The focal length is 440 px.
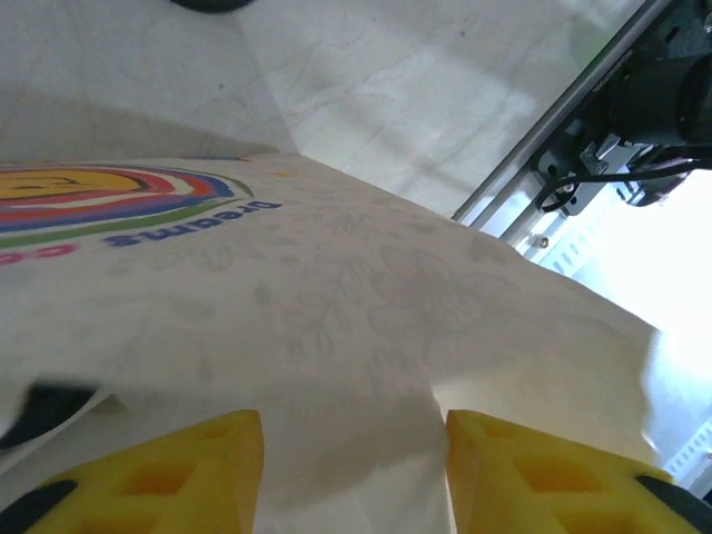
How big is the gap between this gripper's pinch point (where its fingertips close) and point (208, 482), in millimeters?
37

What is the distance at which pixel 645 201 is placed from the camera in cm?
40.9

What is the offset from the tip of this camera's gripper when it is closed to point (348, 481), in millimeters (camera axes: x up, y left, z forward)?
(-13, 1, 5)

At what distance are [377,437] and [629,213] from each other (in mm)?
410

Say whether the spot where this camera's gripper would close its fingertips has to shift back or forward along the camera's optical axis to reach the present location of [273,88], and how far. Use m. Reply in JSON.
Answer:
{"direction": "forward", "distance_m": 0.189}

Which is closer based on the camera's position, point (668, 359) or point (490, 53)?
point (490, 53)

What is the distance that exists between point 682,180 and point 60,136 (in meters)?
0.506

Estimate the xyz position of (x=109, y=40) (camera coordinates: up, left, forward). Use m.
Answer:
(0.130, 0.137, 0.247)

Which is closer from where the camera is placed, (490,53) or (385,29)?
(385,29)

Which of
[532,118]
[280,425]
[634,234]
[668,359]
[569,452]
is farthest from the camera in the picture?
[668,359]

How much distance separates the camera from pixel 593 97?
1.139 ft

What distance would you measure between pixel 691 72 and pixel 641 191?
0.439 ft

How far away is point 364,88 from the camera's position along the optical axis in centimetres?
29.9

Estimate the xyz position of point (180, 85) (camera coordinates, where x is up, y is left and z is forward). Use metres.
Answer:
(0.112, 0.103, 0.265)

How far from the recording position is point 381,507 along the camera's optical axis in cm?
9.7

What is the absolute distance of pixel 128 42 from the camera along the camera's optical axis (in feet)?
0.821

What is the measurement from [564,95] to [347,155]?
190mm

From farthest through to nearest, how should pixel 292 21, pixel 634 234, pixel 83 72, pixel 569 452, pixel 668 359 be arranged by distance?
pixel 668 359
pixel 634 234
pixel 292 21
pixel 83 72
pixel 569 452

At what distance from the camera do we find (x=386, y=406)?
105 mm

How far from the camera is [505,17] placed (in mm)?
314

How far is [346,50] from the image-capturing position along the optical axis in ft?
0.944

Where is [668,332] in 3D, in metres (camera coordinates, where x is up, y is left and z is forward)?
(-0.069, -0.343, 0.466)

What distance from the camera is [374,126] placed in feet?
1.013

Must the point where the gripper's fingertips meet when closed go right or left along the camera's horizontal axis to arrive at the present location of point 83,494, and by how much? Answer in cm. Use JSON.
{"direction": "left", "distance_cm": 3.8}

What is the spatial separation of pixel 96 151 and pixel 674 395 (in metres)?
0.621

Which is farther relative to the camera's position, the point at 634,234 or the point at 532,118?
the point at 634,234

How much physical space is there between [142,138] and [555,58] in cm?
30.7
